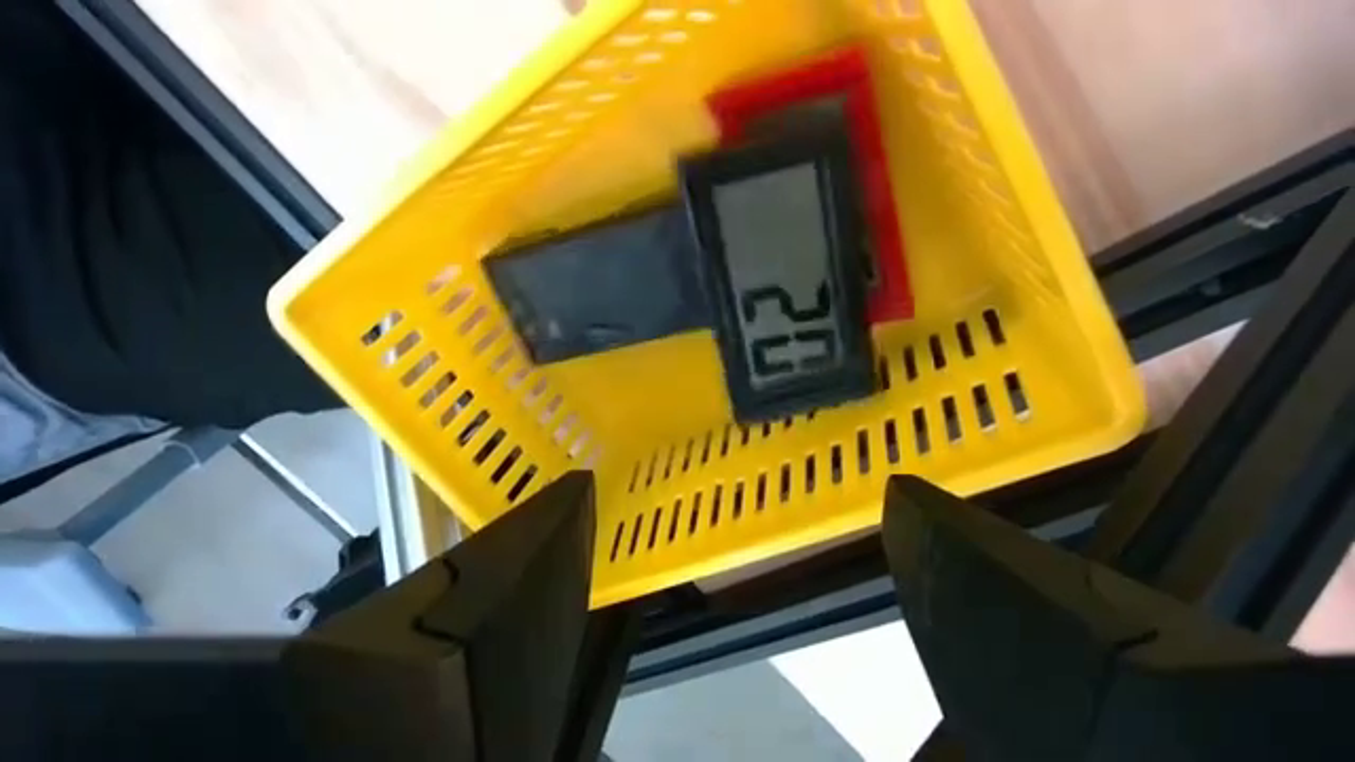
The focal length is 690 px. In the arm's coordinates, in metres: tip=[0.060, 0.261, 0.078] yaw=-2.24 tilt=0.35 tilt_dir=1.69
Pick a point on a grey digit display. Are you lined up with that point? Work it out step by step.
Grey digit display: pixel (769, 204)
Spot straight below the gripper: (792, 325)
Offset right in the image ≈ -0.008 m
Offset up in the image ≈ 0.027 m
Image right, in the arm's axes = (cos(yaw), sin(yaw)) = (cos(-2.24), sin(-2.24)) = (-0.620, -0.784)
Image up, in the arm's axes = (-sin(yaw), cos(yaw)) = (0.784, -0.620)
Move = offset right × image right + offset up × image up = -0.008 × (-0.620, -0.784) + 0.027 × (0.784, -0.620) = (0.026, -0.010) m
Goal = tip + move = (0.060, 0.261) + (0.026, -0.010) = (0.086, 0.251) m
Distance to move = √(0.026² + (-0.010)²) = 0.028 m
Lined up (within 0.02 m)? 0.028 ≥ 0.02, so no
